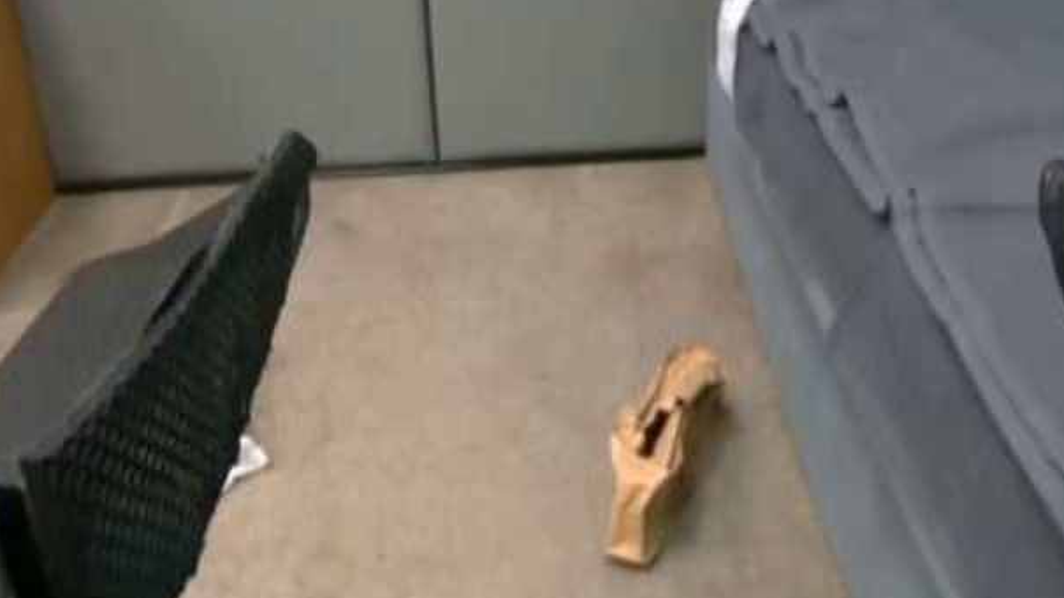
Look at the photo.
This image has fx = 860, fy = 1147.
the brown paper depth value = 73.1 centimetres
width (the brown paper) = 6.8 centimetres
